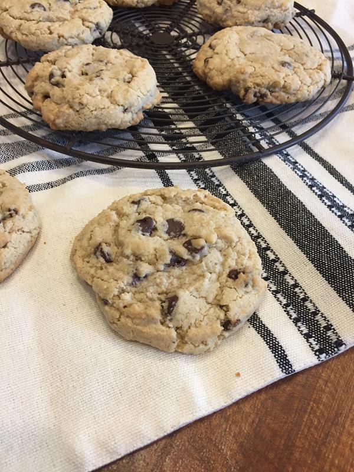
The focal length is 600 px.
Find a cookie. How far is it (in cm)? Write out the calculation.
Location: (171, 268)
Edges: (79, 233), (258, 302)
Span in pixels = sqrt((258 - 79)**2 + (302 - 233)**2) = 192 px
Physical span ~ 8.7 cm
Depth = focal length * physical span / span in pixels = 600 * 8.7 / 192 = 27.2 cm
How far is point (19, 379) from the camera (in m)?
0.256
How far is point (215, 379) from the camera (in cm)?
26.1
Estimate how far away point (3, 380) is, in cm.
25.4
